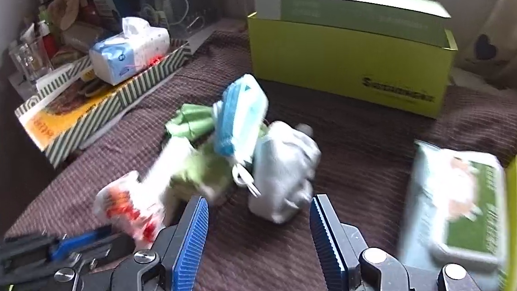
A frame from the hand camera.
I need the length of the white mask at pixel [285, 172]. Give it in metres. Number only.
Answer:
0.087
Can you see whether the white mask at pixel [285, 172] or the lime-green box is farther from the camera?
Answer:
lime-green box
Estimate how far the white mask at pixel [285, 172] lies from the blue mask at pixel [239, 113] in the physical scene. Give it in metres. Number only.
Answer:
0.064
